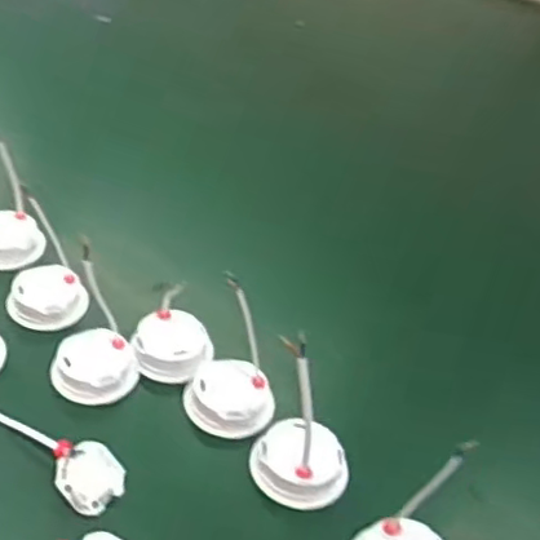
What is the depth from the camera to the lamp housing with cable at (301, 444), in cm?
53.7
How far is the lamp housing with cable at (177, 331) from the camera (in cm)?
64.8
